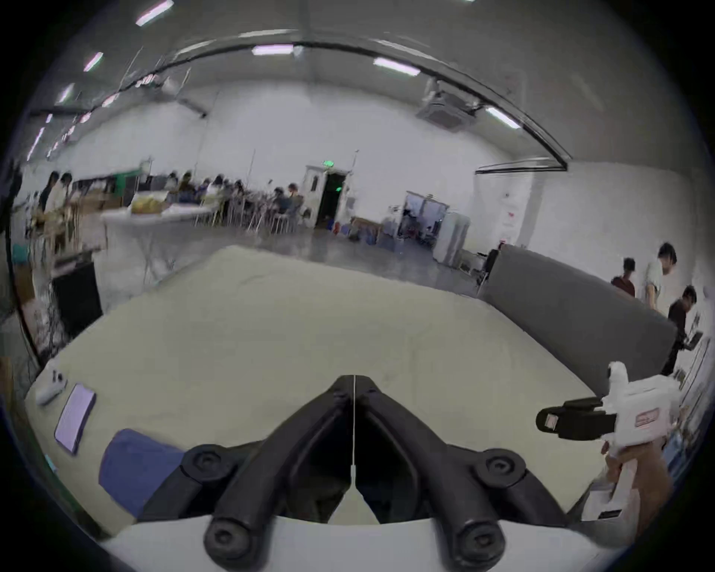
depth of the point at (302, 157) (feet): 20.2
the point at (402, 143) z distance from camera (feet): 20.4
the point at (513, 355) depth (feet): 2.5
viewer distance to the point at (249, 384) (feet): 1.3
